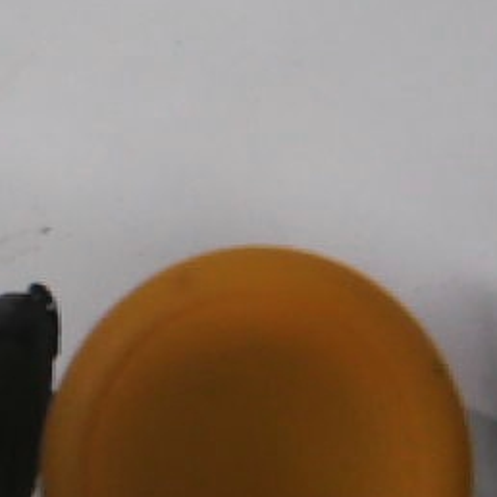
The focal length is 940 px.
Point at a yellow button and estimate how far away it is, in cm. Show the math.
Pixel: (259, 447)
Endpoints: (45, 444), (469, 444)
Span in the image = 469 − 45 = 424 px
Real span ≈ 3.8 cm
Depth = focal length × real span / span in the image = 940 × 3.8 / 424 = 8.4 cm
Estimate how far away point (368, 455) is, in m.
0.083
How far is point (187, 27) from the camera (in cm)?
17.6
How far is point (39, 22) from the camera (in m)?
0.177
